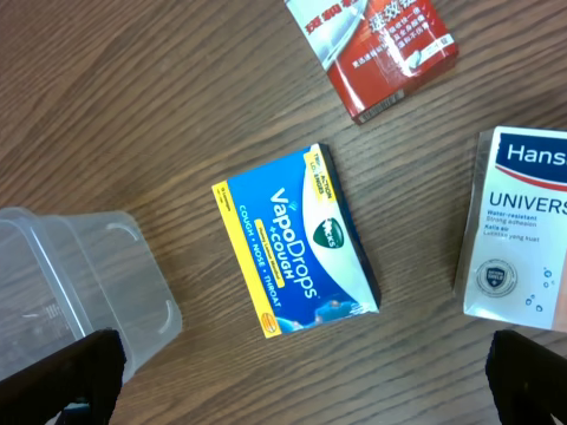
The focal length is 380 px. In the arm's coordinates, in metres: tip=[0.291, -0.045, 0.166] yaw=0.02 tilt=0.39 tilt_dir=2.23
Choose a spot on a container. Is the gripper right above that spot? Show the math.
Container: pixel (50, 278)
Spot straight below the gripper: (360, 234)
Gap right in the picture ≈ -0.166 m
Gap up in the picture ≈ -0.019 m
Picture right, in the arm's axes = (cos(yaw), sin(yaw)) = (cos(0.02), sin(0.02)) = (1.000, 0.020)
Picture up, in the arm's axes = (-sin(yaw), cos(yaw)) = (-0.020, 1.000)
Move = gap right × picture right + gap up × picture up = -0.166 × (1.000, 0.020) + (-0.019) × (-0.020, 1.000) = (-0.166, -0.022) m
New position = tip + move = (0.291, -0.045) + (-0.166, -0.022) = (0.125, -0.067) m
Length of the move = √((-0.166)² + (-0.022)²) = 0.167 m
Lined up (within 0.02 m)? 0.167 ≥ 0.02, so no
